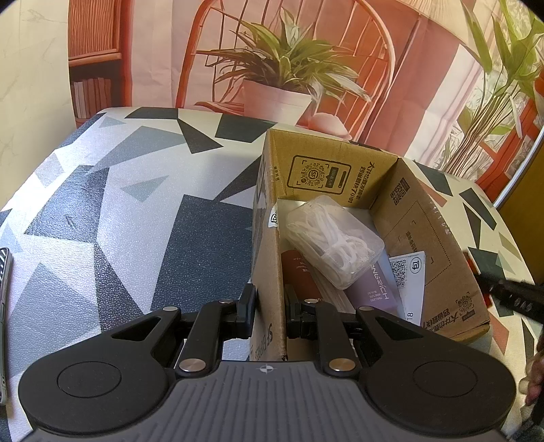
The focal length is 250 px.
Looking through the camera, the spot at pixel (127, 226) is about 23 cm away.
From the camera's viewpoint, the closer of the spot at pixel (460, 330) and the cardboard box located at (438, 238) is the spot at pixel (460, 330).
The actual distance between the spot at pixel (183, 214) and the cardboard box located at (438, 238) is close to 26 cm.
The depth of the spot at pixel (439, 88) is 37 cm.
